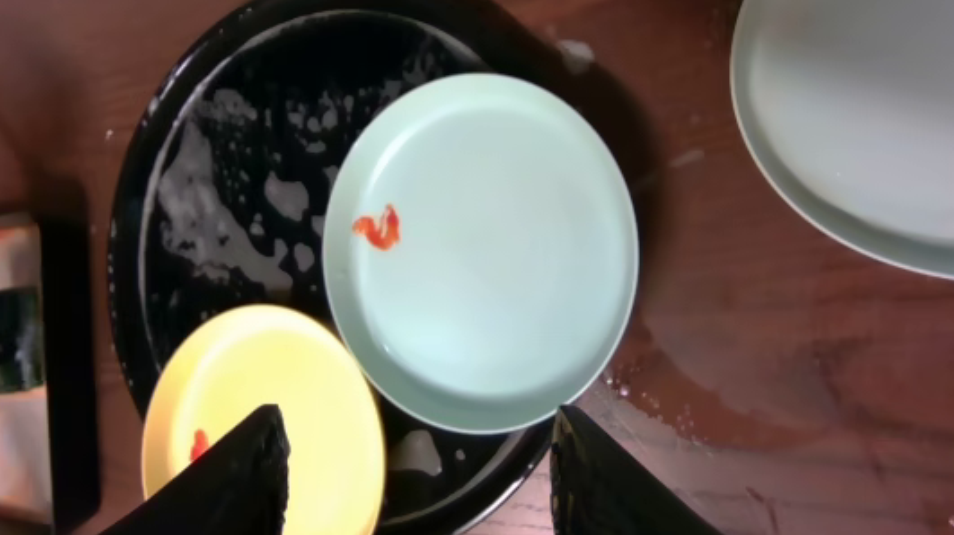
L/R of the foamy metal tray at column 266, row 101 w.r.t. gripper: Left.
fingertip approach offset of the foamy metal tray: 33 centimeters.
